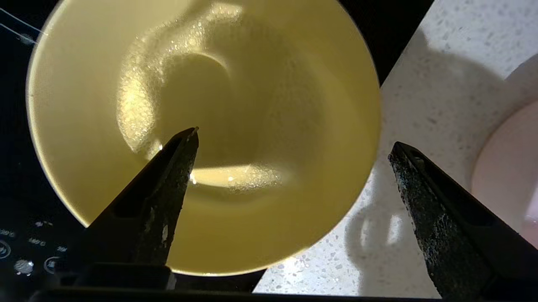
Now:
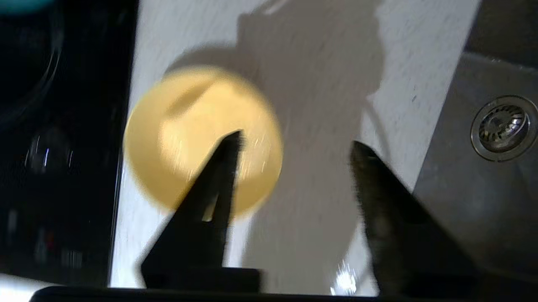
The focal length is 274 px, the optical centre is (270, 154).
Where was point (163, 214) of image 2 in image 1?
[329, 244]
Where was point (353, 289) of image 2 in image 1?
out of view
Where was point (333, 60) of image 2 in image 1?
out of view
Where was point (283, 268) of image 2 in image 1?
out of view
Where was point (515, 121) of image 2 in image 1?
out of view
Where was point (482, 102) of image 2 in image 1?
out of view
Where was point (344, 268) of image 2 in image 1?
out of view
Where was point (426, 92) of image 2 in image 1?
out of view
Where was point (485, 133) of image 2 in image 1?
out of view
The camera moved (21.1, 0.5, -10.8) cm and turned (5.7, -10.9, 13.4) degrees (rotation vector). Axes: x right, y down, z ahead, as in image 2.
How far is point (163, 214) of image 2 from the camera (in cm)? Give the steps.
In image 1: (329, 244)
Lens distortion: small
Corrected for the turn = (329, 244) rotated by (-5.7, 10.9, -13.4) degrees = (415, 258)
Parallax in x = 415 − 163 = 252 px
Pixels from centre = 415 − 270 = 145 px
Depth = (focal length × move right − pixels from centre × move ahead) / parallax = (274 × 21.1 − 145 × (-10.8)) / 252 = (5781.4 − (-1566)) / 252 = 7347.4 / 252 = 29.2 cm
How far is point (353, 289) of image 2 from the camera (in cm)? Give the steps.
In image 1: out of view, so can't triangulate
Depth ≈ 30.6 cm
